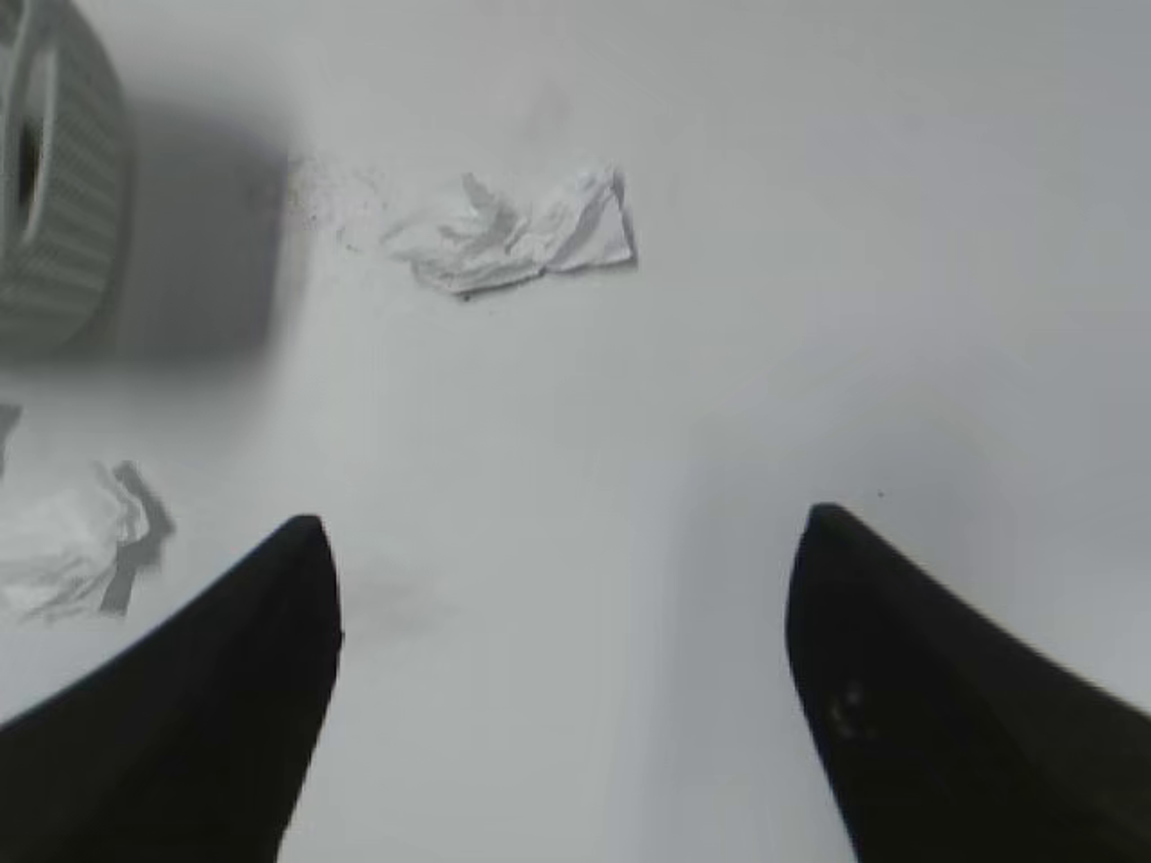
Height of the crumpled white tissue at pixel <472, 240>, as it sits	4.0 cm.
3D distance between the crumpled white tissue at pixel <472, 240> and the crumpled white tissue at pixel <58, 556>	22.2 cm.
